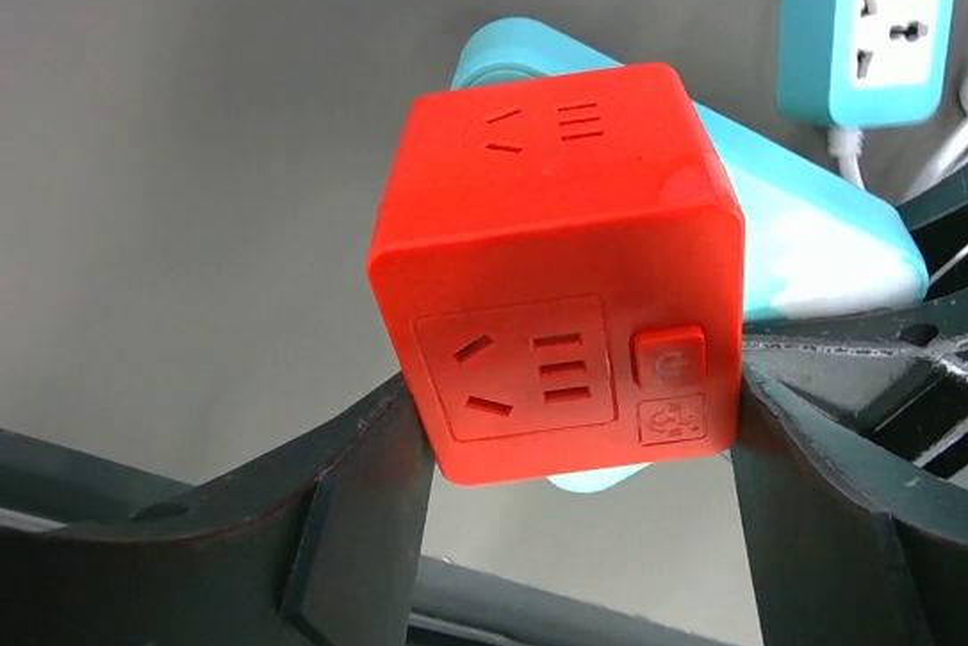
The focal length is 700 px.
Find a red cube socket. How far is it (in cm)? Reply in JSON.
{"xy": [557, 268], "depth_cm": 10.5}
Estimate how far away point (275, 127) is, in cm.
20.8
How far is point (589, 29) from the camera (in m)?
0.23
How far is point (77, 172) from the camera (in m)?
0.20
